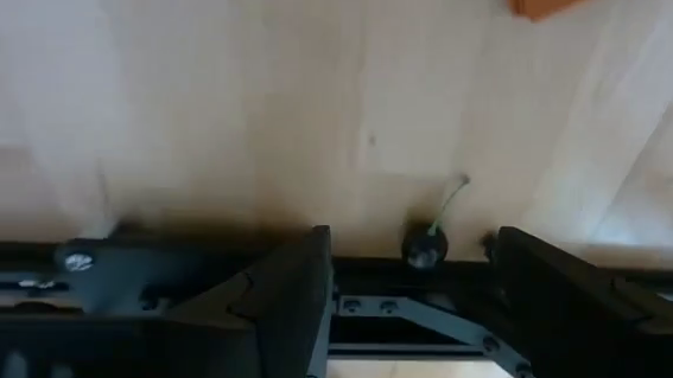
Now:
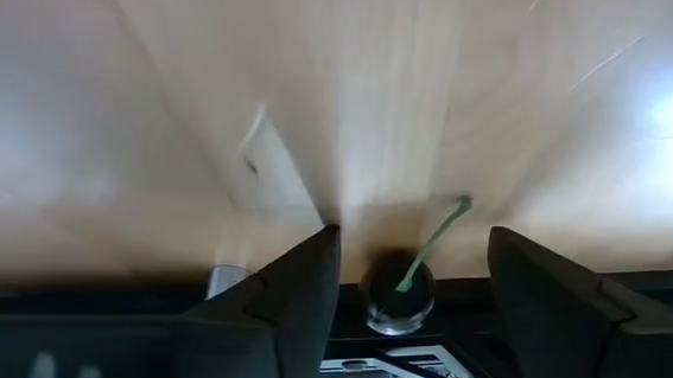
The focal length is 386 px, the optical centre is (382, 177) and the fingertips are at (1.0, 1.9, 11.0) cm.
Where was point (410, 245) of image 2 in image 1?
[433, 210]
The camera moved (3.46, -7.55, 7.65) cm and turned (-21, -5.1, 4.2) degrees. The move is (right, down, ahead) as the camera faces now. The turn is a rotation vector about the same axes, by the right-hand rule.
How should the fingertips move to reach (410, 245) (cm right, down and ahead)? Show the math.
Match in image 1: (433, 210)
Lens distortion: small
Without the rotation = (433, 210) rotated by (21, 5.1, -4.2) degrees = (469, 59)
Parallax in y = 59 − 245 = -186 px
Pixels from centre = 59 − 177 = -118 px
Depth = (focal length × move down − pixels from centre × move ahead) / parallax = (386 × (-7.55) − (-118) × 7.65) / (-186) = (-2914.3 − (-902.7)) / (-186) = -2011.6 / (-186) = 10.8 cm
Right of the camera = (x − centre x) × depth / focal length = (410 − 382) × 10.8 / 386 = 0.8 cm
Down from the camera = (y − centre y) × depth / focal length = (245 − 177) × 10.8 / 386 = 1.9 cm
From the fingertips = (right, down, depth) − fingertips = (0.8, 1.9, 10.8) − (1.0, 1.9, 11.0) = (-0.2, 0.0, -0.2) cm
Between the fingers? yes
